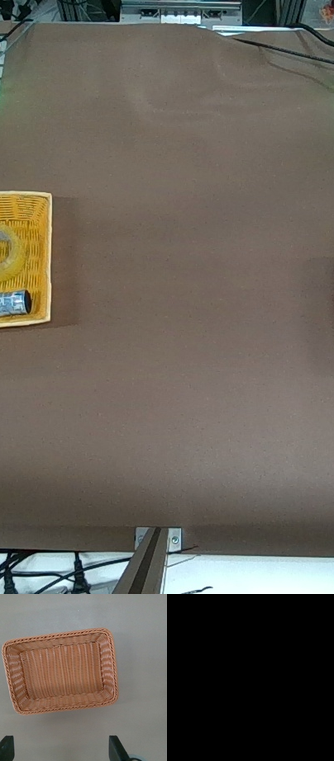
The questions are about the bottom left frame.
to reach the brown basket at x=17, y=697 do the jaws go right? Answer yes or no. No
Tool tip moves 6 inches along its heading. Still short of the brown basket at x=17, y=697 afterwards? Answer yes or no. Yes
